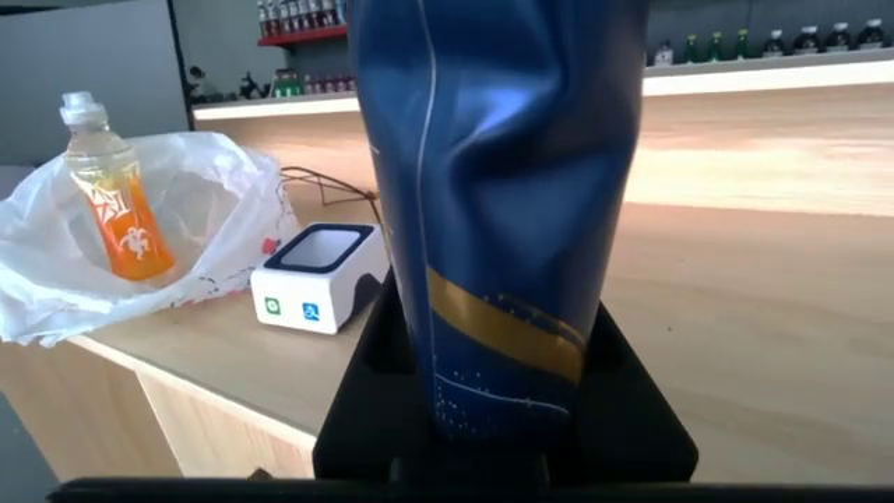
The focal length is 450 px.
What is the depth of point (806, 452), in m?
0.251
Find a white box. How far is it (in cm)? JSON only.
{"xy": [317, 280], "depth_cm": 40.6}
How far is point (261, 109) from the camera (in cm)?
69.4
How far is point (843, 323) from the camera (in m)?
0.339
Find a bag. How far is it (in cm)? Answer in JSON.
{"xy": [213, 183], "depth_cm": 62.5}
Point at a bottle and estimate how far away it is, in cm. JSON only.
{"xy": [101, 155], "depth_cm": 49.7}
